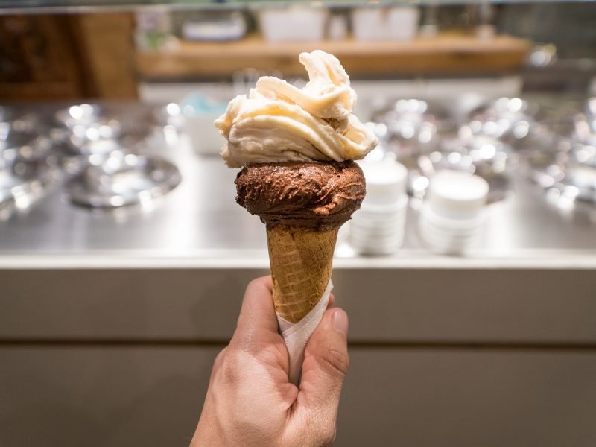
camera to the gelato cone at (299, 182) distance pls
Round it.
Looking through the camera, the gelato cone at (299, 182) is about 31 cm away.
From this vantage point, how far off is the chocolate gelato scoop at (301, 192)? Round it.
The chocolate gelato scoop at (301, 192) lies at roughly 31 cm from the camera.
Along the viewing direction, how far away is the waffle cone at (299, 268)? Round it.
From where the picture was taken, the waffle cone at (299, 268) is about 34 cm away.
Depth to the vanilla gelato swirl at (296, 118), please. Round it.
Judging by eye, the vanilla gelato swirl at (296, 118) is 32 cm from the camera.
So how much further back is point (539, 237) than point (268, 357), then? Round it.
How much farther point (539, 237) is than point (268, 357) from the camera: 13 cm.
